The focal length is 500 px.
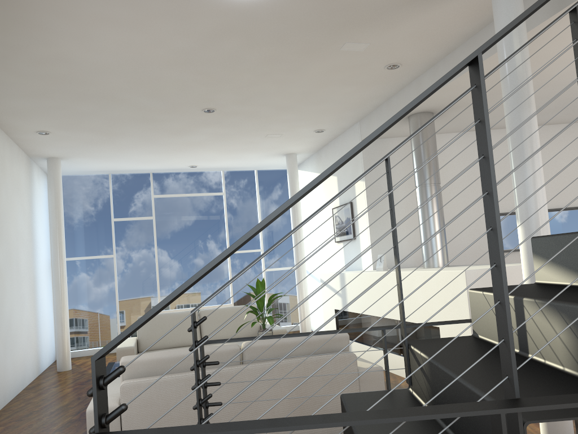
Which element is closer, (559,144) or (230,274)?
(559,144)

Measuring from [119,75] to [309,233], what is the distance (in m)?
3.96

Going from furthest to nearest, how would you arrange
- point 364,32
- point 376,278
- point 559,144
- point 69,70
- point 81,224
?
point 81,224 → point 559,144 → point 376,278 → point 69,70 → point 364,32

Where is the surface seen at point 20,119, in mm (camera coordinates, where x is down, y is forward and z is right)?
(-954, 4320, -2322)

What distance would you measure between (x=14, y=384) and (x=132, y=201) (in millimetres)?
3052

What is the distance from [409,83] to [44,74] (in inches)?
111

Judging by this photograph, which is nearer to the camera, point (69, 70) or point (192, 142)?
point (69, 70)

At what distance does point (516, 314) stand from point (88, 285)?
20.4 ft

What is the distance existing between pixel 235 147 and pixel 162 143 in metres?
0.87

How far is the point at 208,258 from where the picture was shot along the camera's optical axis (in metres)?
7.14

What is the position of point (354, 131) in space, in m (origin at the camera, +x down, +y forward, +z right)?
(-1.06, 5.38, 0.70)

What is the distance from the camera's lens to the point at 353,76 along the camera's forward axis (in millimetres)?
3948

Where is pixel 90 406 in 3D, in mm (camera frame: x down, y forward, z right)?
(883, 2513, -997)

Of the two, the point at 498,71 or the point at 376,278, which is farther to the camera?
the point at 376,278

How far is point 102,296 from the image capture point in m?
6.71

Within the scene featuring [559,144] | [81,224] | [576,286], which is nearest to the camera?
[576,286]

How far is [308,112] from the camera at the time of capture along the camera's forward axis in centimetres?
480

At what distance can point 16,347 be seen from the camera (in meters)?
4.59

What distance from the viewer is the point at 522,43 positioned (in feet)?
8.35

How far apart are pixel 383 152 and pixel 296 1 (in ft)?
8.79

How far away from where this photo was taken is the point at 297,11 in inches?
112

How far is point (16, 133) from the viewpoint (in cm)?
469

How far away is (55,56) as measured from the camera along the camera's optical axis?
317cm
